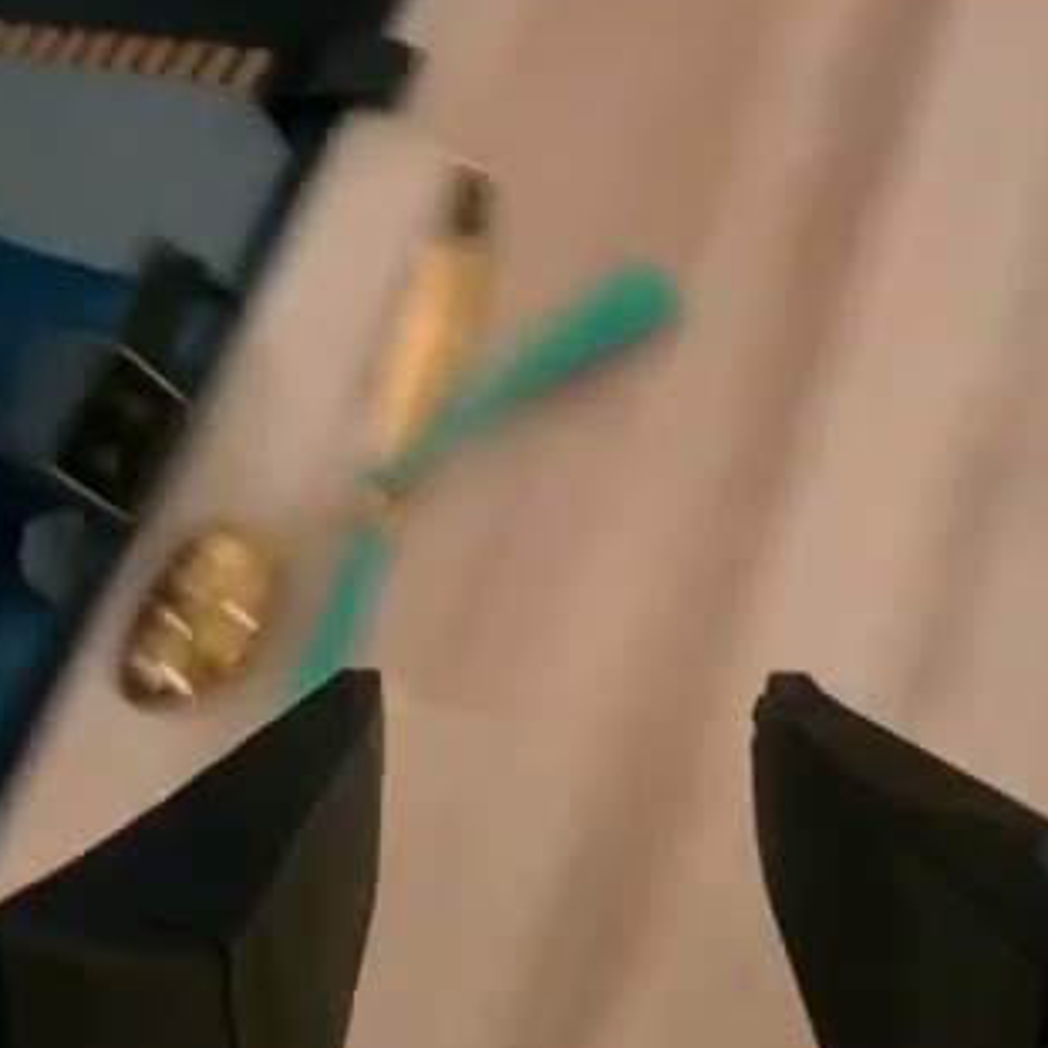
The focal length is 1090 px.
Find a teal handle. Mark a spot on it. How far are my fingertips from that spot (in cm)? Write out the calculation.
Where the fingertips would meet: at (571, 710), depth ≈ 10.9 cm
Teal handle: at (621, 311), depth ≈ 30.9 cm
Ahead = object depth − fingertip depth = 30.9 − 10.9 = 20.0 cm
Right of the fingertips ≈ 3.4 cm
Down from the fingertips ≈ -7.9 cm
Distance = √(ahead² + right² + down²) = √(20.0² + 3.4² + (-7.9)²) = 21.8 cm
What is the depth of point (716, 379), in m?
0.298
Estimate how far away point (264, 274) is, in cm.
36.9
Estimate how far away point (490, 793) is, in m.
0.277
